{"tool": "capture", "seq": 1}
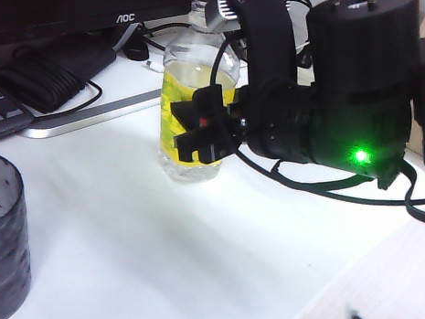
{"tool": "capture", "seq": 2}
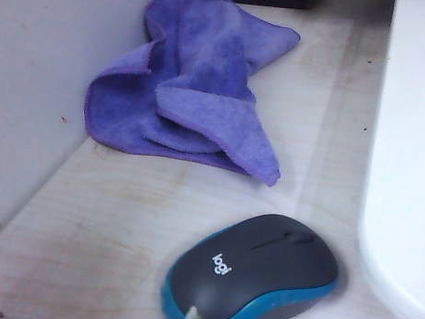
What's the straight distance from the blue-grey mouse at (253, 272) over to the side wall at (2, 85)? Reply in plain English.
Around 0.192 meters, point to point.
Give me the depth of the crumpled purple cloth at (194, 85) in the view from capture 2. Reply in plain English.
0.325 meters, roughly.
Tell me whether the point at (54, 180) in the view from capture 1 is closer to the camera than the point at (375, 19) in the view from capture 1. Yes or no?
No.
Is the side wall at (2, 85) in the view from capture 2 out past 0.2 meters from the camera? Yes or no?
Yes.
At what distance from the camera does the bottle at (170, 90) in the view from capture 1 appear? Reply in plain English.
Depth: 0.350 meters.
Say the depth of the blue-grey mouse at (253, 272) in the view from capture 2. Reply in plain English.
It's about 0.198 meters away.
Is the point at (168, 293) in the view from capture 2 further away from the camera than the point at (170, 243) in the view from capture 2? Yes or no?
No.
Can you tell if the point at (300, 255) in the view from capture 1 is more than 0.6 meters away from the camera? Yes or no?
No.
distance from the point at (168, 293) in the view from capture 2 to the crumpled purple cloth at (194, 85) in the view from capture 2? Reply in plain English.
Around 0.173 meters.
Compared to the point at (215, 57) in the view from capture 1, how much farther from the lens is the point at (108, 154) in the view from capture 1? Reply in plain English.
Looks like 0.096 meters.
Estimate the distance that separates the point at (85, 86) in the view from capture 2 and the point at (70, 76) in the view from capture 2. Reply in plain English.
Close to 0.019 meters.
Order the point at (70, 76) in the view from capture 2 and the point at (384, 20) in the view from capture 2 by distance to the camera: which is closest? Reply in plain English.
The point at (70, 76) in the view from capture 2 is nearer the lens.
